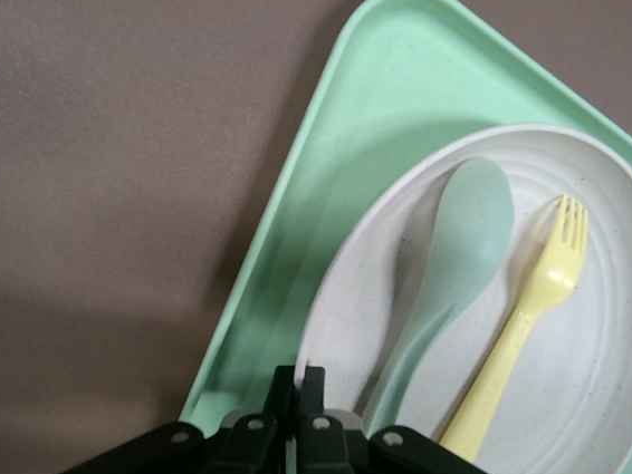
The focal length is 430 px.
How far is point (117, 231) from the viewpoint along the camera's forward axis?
5.71 inches

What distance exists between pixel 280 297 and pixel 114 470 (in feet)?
0.260

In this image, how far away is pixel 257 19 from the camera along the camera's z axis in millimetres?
148

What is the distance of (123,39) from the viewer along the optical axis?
13.6cm

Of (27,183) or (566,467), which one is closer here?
(27,183)

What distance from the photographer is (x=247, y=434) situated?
115 mm

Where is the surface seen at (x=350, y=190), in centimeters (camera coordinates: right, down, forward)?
(1.3, -1.8, 16.6)

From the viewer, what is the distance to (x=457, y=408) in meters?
0.185

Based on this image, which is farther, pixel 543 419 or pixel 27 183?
pixel 543 419

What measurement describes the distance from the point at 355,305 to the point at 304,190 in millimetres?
48

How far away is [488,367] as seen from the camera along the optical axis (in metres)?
0.184

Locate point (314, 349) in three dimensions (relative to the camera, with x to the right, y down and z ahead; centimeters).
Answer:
(-0.1, 4.1, 15.5)

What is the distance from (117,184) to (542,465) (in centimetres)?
22.1

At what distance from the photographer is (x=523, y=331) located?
0.605ft

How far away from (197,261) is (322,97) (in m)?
0.072

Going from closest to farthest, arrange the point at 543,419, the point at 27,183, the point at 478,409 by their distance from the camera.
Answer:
the point at 27,183, the point at 478,409, the point at 543,419

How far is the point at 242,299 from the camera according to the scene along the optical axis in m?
0.159

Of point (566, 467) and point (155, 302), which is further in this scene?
point (566, 467)

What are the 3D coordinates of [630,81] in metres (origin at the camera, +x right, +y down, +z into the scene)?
(0.156, -0.077, 0.210)

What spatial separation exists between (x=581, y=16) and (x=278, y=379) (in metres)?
0.205

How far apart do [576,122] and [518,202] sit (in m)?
0.058

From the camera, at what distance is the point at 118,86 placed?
0.138m

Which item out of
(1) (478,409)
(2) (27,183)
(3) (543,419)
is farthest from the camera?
(3) (543,419)
